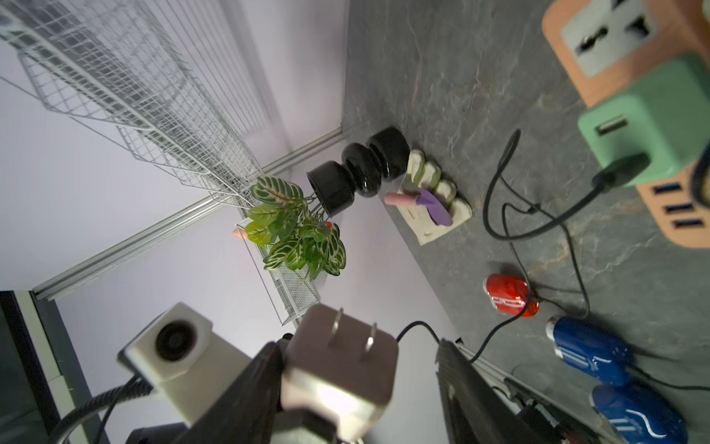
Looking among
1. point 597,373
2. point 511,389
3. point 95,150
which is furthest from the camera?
point 511,389

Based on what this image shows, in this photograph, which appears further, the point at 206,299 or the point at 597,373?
the point at 206,299

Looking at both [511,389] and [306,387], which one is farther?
[511,389]

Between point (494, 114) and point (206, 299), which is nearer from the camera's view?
point (494, 114)

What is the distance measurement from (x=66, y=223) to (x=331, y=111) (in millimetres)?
670

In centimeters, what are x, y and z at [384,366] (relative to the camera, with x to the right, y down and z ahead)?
(1.0, 5.0, 8.9)

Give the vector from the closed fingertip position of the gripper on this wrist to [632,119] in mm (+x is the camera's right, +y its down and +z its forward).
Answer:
(118, -89, 12)

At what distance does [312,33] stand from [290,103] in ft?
0.557

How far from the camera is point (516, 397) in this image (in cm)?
51.4

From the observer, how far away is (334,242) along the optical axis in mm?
413

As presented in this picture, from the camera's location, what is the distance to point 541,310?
1.102ft

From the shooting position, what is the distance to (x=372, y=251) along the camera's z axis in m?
0.771

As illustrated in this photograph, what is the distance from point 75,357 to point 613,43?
3.788ft

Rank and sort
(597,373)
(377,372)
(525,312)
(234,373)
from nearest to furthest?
(377,372), (234,373), (597,373), (525,312)

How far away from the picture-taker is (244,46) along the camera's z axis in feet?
1.404

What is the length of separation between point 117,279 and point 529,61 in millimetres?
1029

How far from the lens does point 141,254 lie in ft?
2.422

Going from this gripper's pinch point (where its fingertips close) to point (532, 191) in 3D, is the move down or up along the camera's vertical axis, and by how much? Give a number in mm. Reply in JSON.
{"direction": "up", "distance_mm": 74}

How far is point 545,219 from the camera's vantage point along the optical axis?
0.263 metres

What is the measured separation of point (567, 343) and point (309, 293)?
0.527m

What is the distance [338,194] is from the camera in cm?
43.8

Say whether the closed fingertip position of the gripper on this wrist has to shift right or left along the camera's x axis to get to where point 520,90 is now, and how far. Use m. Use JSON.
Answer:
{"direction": "right", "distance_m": 0.146}

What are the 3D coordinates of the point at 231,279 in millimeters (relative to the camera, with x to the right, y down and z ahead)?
(-375, 178, 743)

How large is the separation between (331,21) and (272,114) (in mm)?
238

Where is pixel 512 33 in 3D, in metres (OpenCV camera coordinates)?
(0.129, -0.141, 0.206)

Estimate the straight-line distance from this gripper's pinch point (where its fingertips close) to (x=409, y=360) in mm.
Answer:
758

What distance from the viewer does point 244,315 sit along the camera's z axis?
729 mm
